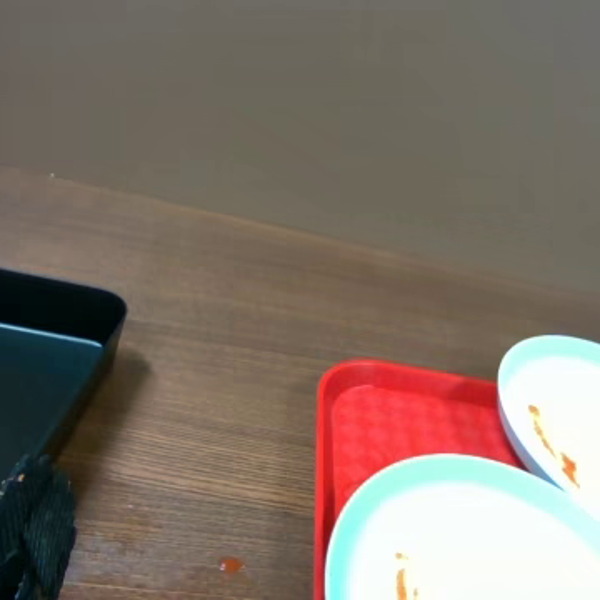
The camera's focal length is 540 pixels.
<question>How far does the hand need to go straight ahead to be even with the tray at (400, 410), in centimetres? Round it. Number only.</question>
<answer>24</answer>
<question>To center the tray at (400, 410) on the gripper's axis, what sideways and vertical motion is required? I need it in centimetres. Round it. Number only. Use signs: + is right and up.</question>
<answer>4, -17</answer>
